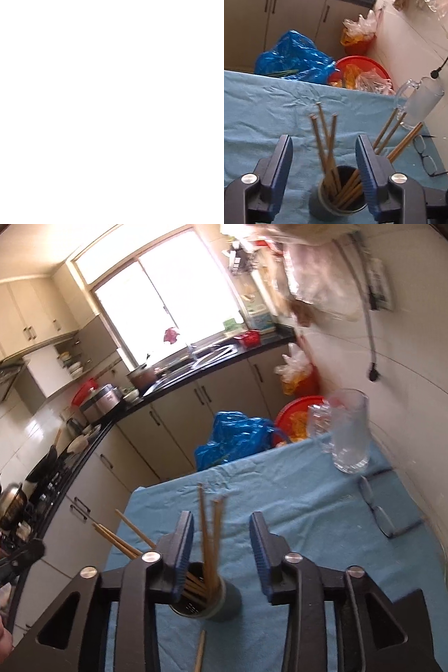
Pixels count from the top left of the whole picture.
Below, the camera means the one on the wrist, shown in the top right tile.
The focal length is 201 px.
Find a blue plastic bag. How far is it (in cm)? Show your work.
Pixel: (293, 58)
Opposite edges: (266, 51), (335, 62)
Size in the image = sqrt((335 - 266)^2 + (62 - 51)^2) = 70 px
Physical size: about 29.3 cm
Distance from the camera = focal length * physical size / size in the image = 201 * 29.3 / 70 = 84.1 cm
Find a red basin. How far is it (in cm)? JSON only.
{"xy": [360, 70], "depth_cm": 101.4}
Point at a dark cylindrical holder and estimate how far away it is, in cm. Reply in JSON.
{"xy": [336, 212], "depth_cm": 25.5}
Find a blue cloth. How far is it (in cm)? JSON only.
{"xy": [248, 119], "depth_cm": 42.9}
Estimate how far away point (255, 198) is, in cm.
6.9
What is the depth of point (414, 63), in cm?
86.6
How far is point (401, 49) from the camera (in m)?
0.977
